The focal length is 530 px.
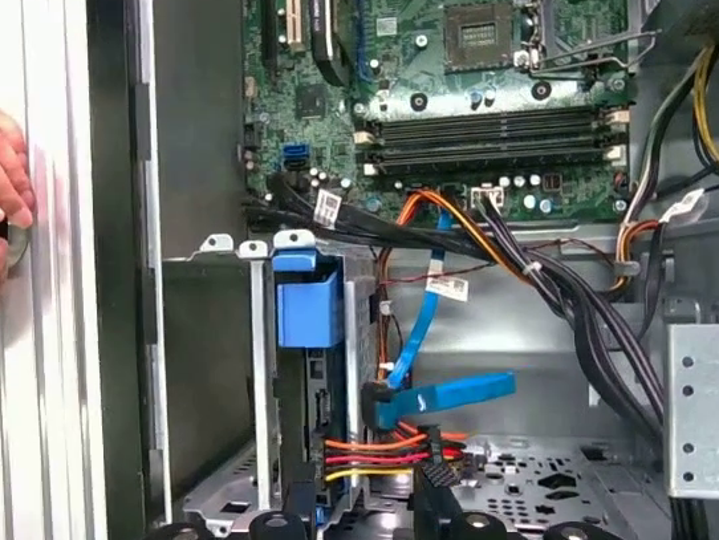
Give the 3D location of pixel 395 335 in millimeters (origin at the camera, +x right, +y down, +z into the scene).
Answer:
(22, 40, 327)

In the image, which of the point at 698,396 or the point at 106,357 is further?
the point at 106,357

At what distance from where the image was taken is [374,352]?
0.929 feet

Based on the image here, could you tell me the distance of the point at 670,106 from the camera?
0.312 meters

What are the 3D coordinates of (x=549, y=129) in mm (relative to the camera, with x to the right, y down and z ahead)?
(115, -85, 325)

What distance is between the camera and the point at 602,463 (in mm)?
324

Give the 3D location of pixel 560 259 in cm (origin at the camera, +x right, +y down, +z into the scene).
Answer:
(12.8, -0.7, 34.3)

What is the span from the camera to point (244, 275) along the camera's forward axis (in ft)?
1.214

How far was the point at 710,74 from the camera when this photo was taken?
0.301m

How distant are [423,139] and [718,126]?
0.572 ft

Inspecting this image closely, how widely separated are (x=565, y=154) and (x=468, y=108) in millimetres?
69

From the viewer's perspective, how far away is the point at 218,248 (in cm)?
21.8

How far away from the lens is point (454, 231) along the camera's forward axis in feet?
0.982

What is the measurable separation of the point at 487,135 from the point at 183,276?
0.200 metres

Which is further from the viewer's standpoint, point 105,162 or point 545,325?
point 545,325

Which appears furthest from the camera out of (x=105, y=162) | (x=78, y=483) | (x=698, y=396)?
(x=78, y=483)

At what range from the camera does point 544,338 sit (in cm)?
35.0

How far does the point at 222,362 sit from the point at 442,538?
22.9cm

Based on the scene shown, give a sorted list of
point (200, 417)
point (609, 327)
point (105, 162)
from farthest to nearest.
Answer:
point (200, 417) > point (609, 327) > point (105, 162)

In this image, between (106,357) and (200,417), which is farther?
(200,417)

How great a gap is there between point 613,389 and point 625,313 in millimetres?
67

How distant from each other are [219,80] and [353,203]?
0.372 feet

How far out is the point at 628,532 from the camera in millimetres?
231
